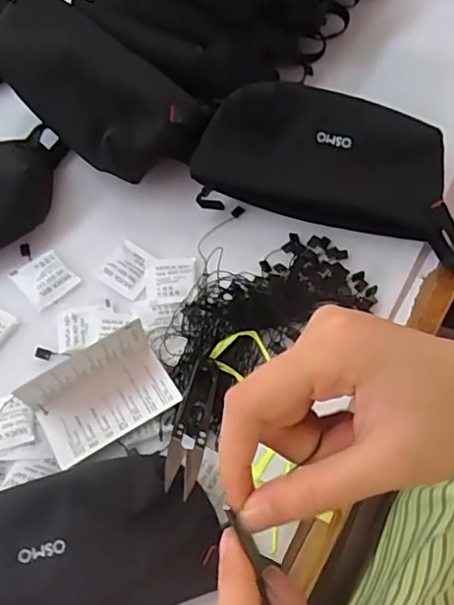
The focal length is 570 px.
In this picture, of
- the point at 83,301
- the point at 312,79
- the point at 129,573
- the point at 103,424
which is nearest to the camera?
the point at 129,573

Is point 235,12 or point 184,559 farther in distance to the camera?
point 235,12

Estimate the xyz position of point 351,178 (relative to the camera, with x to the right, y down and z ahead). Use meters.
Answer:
(0.095, -0.094, 0.438)

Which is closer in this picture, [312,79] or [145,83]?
[145,83]

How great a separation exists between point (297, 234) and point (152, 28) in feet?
0.707

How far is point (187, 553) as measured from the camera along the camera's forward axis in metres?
0.322

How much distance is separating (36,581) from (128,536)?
53mm

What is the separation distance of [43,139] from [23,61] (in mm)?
62

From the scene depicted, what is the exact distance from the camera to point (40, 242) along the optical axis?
456 mm

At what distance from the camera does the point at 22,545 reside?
31.0cm

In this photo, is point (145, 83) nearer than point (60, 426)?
No

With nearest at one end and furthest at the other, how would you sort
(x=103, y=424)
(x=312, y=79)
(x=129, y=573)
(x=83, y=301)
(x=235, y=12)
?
(x=129, y=573) → (x=103, y=424) → (x=83, y=301) → (x=235, y=12) → (x=312, y=79)

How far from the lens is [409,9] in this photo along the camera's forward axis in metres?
0.591

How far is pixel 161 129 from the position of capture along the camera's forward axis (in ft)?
1.432

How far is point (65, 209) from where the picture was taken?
18.57 inches

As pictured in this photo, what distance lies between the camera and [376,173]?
0.439 metres

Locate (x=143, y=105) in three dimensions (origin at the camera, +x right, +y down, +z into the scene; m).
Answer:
(-0.062, -0.146, 0.431)

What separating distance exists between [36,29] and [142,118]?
114 millimetres

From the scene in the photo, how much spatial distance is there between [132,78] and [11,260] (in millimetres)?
167

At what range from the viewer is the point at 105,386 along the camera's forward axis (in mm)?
393

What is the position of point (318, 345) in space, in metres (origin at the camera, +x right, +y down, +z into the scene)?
(0.032, 0.015, 0.198)

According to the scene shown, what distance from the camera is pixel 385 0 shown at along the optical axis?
59.0cm

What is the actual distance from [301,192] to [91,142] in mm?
167
